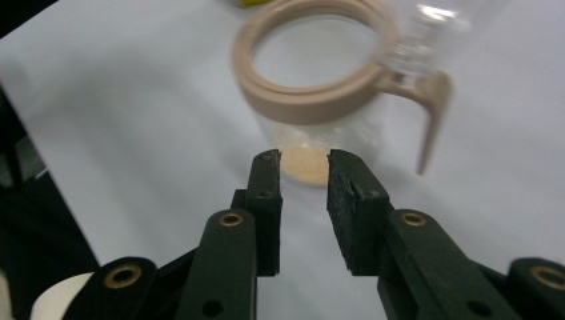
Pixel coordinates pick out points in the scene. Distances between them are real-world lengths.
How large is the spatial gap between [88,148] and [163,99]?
0.08m

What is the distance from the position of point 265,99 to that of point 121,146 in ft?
0.63

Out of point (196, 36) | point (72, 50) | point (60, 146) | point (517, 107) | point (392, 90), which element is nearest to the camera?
point (392, 90)

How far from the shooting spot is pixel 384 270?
7.3cm

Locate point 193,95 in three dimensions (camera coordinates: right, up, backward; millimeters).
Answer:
(-82, 61, -270)

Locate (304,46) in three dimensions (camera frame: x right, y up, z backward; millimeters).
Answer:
(22, 106, -268)

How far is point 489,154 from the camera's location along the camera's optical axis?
180mm

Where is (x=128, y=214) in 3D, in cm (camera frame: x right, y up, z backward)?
(-11.8, -4.1, -22.3)

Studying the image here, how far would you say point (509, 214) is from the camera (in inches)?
6.35

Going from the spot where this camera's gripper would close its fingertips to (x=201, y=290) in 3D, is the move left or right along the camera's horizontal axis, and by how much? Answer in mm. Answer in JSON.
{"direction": "left", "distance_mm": 23}

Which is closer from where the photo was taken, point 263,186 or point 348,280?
point 263,186

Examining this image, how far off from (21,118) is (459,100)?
42.6 centimetres

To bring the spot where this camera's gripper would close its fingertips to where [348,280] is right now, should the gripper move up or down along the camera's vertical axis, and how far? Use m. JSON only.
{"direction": "down", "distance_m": 0.060}

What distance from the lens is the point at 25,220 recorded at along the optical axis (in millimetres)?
277

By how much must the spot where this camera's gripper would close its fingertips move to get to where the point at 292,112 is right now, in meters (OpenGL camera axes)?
(-0.004, 0.029, -0.013)

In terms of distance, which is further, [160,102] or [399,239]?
[160,102]

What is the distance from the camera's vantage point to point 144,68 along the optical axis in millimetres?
308

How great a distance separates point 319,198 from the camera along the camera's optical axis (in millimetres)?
193

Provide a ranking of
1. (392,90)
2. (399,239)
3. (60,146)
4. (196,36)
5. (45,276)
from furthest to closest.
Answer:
1. (196,36)
2. (60,146)
3. (45,276)
4. (392,90)
5. (399,239)

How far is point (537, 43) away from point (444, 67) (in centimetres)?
6.6

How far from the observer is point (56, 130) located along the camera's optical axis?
0.959ft

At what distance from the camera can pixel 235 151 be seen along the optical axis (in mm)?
228

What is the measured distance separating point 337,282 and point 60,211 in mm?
267

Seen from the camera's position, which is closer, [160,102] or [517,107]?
[517,107]

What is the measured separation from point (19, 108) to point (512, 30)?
48.7 cm

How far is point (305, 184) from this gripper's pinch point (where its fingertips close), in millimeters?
88

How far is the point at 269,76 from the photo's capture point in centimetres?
25.9
